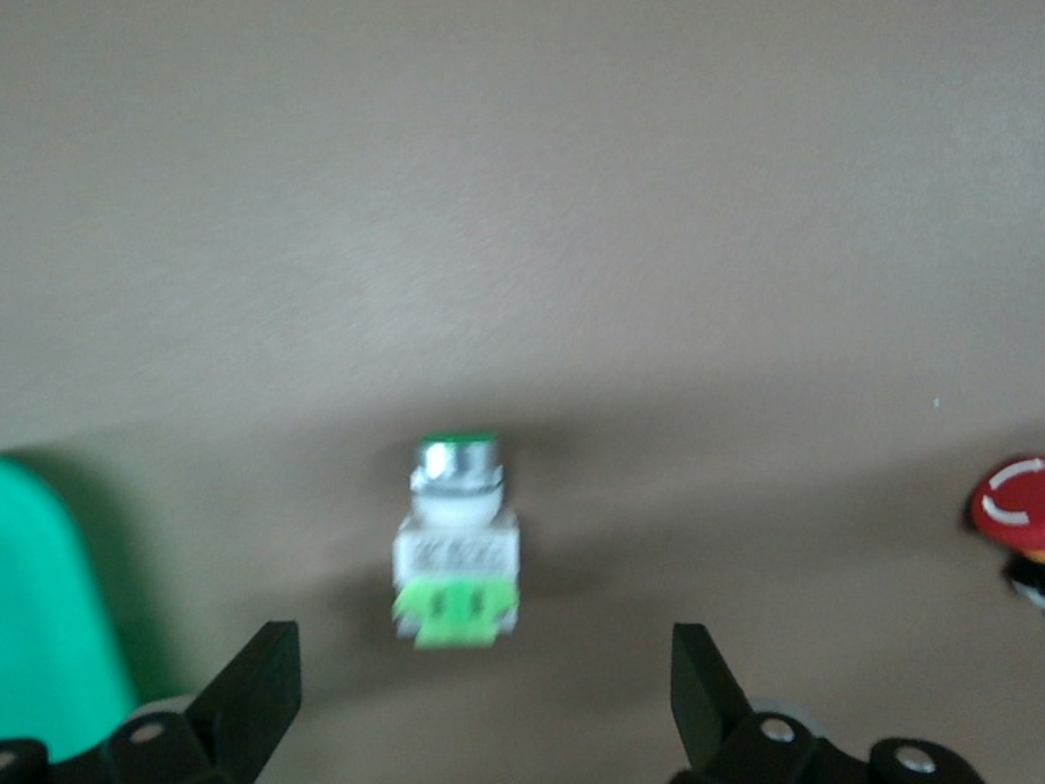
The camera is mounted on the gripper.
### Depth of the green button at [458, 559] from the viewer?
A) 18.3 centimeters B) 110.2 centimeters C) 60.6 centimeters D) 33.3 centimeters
A

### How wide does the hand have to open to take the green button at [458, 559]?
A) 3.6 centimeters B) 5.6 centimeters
A

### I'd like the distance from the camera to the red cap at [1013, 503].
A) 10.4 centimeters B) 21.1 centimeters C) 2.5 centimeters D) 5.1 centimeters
B

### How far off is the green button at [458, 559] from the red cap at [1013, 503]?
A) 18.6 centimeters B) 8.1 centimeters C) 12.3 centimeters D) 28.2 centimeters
A

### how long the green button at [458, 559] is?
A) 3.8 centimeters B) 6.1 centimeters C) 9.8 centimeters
B

